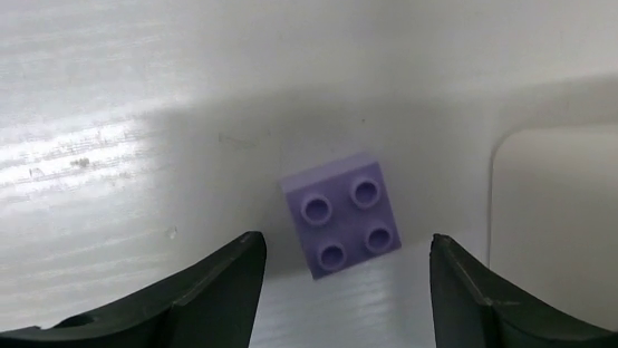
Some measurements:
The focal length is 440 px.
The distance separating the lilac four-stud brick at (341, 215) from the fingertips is 17 mm.
